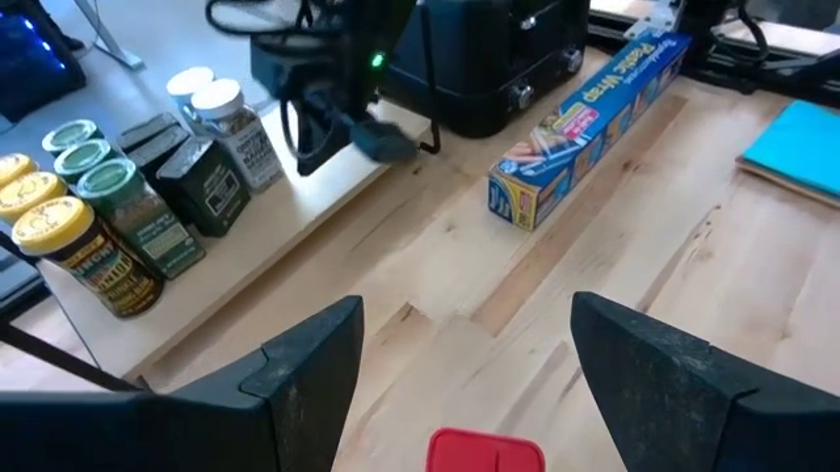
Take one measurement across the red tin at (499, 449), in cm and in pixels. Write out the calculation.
True size ≈ 6.3 cm
Edges: (428, 449), (540, 449)
Size in the image = 540 - 428 = 112 px
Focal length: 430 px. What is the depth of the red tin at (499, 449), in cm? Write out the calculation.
Depth = focal length * true size / size in the image = 430 * 6.3 / 112 = 24.2 cm
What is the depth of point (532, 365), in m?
0.35
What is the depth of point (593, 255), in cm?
41.2
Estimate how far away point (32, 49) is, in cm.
267.6
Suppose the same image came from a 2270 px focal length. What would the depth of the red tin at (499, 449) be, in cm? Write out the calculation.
Depth = focal length * true size / size in the image = 2270 * 6.3 / 112 = 127.7 cm
